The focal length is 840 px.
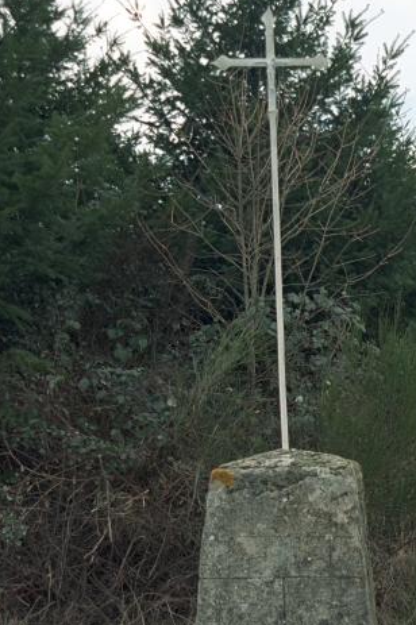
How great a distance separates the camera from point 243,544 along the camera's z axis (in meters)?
3.57

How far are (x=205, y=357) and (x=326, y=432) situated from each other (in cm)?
135

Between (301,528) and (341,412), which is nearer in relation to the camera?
(301,528)

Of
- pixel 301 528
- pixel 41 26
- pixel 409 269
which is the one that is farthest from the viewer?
pixel 409 269

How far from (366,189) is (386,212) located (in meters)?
0.29

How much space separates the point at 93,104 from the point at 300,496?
4.58 meters

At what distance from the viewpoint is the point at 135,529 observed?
5.44m

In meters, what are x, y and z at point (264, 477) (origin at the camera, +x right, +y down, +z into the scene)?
(0.24, 0.72, 3.63)

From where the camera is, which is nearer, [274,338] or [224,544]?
[224,544]

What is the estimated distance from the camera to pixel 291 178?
737 cm

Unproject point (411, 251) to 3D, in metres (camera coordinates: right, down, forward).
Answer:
(2.08, -0.62, 8.62)

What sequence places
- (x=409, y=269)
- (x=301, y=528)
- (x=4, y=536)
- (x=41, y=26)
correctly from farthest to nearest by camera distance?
(x=409, y=269)
(x=41, y=26)
(x=4, y=536)
(x=301, y=528)

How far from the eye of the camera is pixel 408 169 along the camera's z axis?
8589 millimetres

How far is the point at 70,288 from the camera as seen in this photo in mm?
6434

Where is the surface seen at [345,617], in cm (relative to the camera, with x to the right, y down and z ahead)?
(58, 129, 344)

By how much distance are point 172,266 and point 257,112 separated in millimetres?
1574

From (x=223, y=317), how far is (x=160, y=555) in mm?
2633

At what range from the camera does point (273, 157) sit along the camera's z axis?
390 cm

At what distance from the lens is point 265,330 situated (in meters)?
6.67

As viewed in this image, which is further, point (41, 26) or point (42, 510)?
point (41, 26)

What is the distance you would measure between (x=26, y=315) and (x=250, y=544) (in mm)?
2769

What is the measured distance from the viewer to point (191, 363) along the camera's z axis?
6.70 m

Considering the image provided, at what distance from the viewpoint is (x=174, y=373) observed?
6.40 meters
